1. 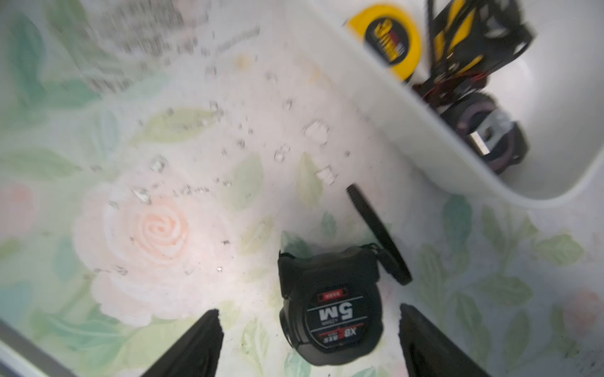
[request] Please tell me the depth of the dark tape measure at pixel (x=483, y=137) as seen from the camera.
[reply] 15.5 centimeters
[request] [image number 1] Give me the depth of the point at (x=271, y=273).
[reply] 17.1 centimeters
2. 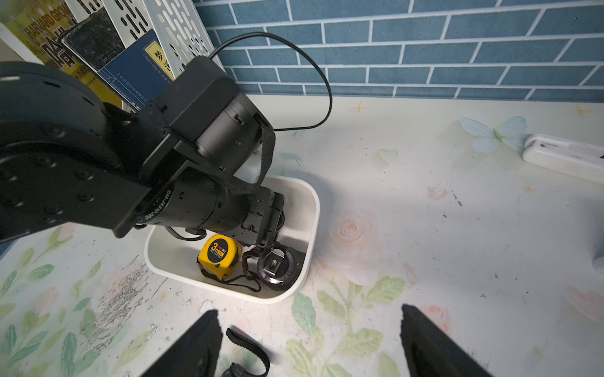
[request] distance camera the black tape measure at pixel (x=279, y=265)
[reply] 29.1 centimeters
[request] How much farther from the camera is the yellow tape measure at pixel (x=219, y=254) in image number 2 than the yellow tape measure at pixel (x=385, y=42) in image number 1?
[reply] 16.6 centimeters
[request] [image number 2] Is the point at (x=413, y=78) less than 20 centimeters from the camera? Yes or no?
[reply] no
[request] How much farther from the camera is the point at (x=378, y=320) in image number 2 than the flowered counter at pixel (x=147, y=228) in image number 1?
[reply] 11.4 centimeters
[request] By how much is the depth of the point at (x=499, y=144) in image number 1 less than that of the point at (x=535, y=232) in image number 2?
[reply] 13.6 centimeters
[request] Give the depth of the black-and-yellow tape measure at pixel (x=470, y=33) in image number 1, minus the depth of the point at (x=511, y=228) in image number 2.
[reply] -14.4 centimeters
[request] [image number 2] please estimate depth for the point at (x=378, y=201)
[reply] 35.5 centimeters
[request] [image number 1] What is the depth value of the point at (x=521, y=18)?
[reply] 15.8 centimeters
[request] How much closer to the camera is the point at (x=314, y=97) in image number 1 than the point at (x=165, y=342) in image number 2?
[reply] 12.5 centimeters
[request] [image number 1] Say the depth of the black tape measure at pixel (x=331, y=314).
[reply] 13.5 centimeters
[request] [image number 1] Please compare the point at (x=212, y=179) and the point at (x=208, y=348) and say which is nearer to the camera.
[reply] the point at (x=208, y=348)
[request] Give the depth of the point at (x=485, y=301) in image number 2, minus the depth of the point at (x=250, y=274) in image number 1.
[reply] 9.7 centimeters
